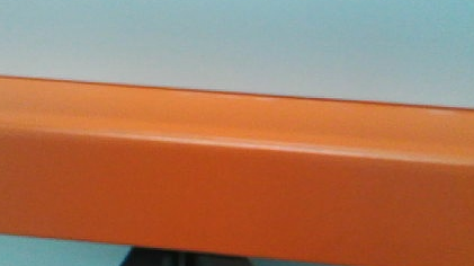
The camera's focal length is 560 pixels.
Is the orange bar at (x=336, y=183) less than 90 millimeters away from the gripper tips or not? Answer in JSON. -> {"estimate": true}
